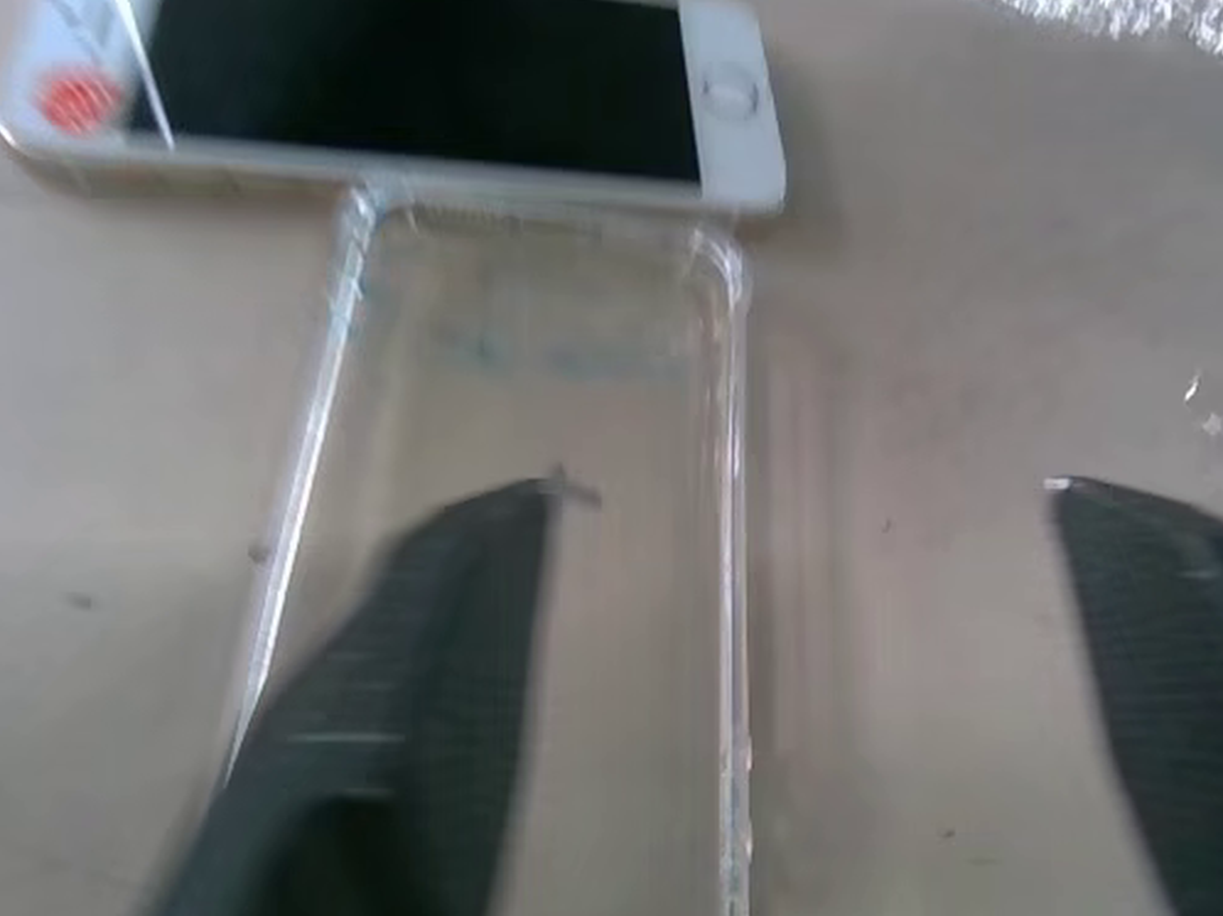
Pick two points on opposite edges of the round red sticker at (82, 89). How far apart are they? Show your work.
Actual span ≈ 1.1 cm
Edges: (50, 122), (101, 71)
Span in pixels = √((101 − 50)² + (122 − 71)²) = 72 px
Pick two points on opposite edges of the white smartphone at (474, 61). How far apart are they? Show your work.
Actual span ≈ 12.3 cm
Edges: (24, 29), (766, 83)
Span in pixels = √((766 − 24)² + (83 − 29)²) = 744 px
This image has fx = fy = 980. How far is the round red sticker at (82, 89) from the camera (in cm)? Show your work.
Depth = focal length × actual span ÷ span in pixels = 980 × 1.1 ÷ 72 = 15.0 cm
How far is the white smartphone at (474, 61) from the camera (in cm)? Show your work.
Depth = focal length × actual span ÷ span in pixels = 980 × 12.3 ÷ 744 = 16.2 cm
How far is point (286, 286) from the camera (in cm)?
14.2
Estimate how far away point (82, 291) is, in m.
0.134
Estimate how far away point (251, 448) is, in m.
0.129
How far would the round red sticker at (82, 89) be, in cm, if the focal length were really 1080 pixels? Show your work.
Depth = focal length × actual span ÷ span in pixels = 1080 × 1.1 ÷ 72 = 16.5 cm
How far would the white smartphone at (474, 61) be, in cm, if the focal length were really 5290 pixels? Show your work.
Depth = focal length × actual span ÷ span in pixels = 5290 × 12.3 ÷ 744 = 87.5 cm
